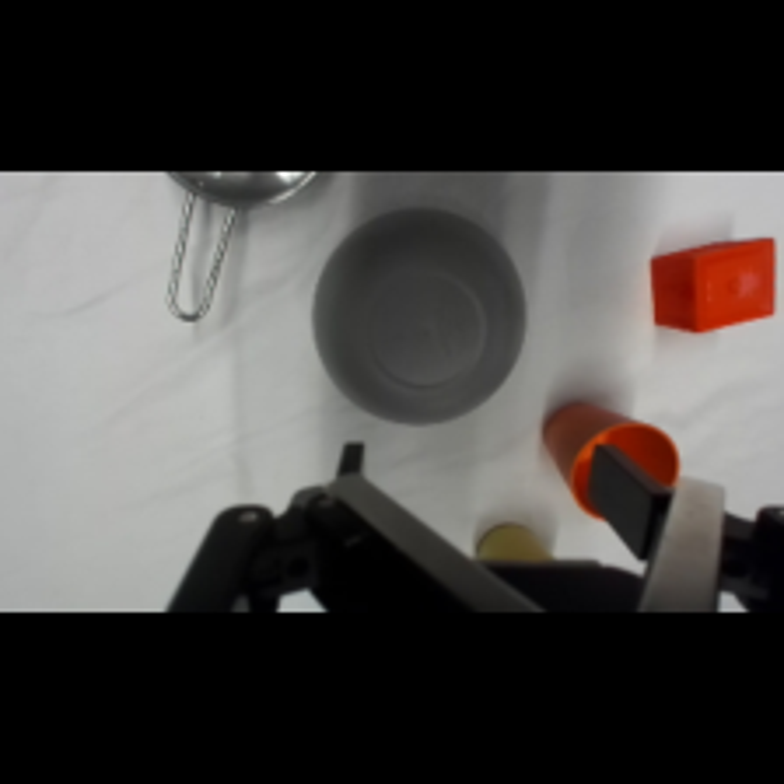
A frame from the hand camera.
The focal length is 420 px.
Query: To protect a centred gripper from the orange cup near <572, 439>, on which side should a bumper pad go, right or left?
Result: right
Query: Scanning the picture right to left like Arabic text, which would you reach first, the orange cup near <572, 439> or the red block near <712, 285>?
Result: the red block
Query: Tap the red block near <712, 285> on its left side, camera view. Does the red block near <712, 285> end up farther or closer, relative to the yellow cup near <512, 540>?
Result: farther
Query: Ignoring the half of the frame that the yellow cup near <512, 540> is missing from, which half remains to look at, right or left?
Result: right
